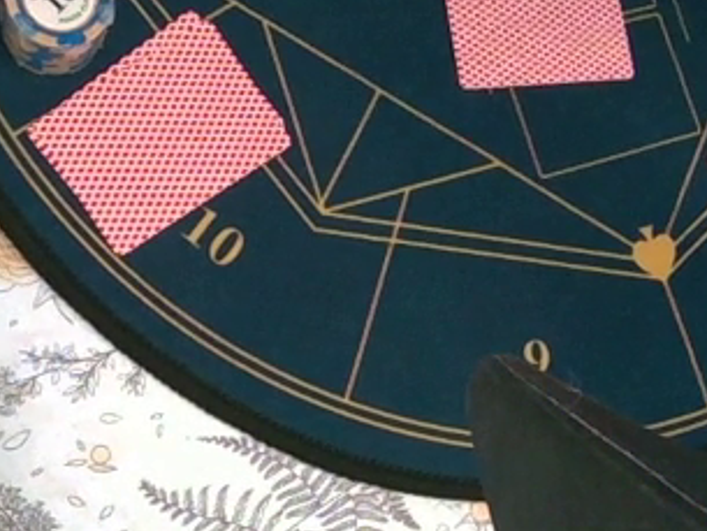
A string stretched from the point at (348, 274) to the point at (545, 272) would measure 9.0 cm.
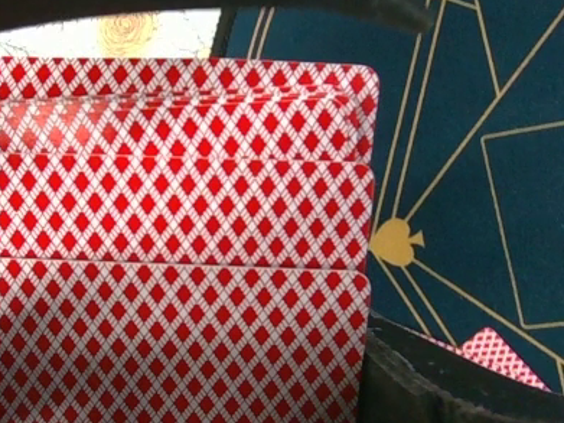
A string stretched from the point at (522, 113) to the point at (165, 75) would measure 25.6 cm.
